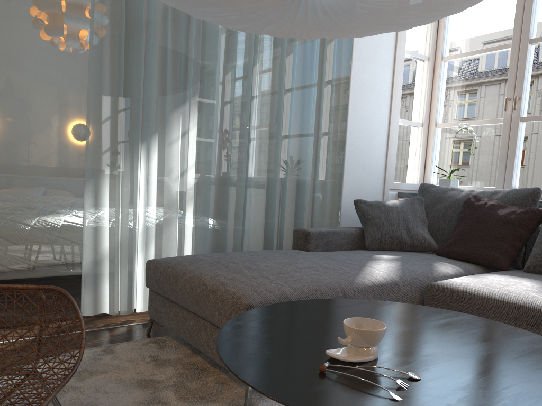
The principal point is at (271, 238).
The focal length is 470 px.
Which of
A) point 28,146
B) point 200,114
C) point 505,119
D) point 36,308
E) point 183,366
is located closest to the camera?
point 36,308

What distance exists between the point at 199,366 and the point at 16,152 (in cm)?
129

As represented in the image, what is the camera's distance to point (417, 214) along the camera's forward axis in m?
3.07

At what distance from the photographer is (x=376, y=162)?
11.8 feet

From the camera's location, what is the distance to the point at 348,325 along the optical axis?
0.97m

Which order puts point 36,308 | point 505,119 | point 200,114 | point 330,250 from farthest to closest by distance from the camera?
point 505,119 → point 330,250 → point 200,114 → point 36,308

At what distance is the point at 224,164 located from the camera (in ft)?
9.24

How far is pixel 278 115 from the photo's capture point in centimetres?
300

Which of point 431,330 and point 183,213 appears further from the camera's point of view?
point 183,213

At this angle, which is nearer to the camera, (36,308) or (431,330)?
(431,330)

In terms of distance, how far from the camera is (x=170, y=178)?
2.62 meters

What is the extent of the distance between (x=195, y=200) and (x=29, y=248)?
0.91 m

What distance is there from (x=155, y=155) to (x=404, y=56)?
219 cm

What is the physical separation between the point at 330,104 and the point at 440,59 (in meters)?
1.24

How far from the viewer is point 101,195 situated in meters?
2.41

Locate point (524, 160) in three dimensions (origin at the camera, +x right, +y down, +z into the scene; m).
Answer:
(30.58, -9.39, 56.51)

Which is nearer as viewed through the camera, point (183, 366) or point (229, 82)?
point (183, 366)

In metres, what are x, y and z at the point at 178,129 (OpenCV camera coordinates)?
(-0.52, -0.61, 2.61)

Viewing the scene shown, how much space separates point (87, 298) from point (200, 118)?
3.84 feet

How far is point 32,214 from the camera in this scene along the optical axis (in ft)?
7.33

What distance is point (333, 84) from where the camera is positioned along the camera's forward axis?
3241mm

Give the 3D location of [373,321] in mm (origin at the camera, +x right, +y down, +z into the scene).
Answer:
(226, 182, 1028)

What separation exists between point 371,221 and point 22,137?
2.02 m
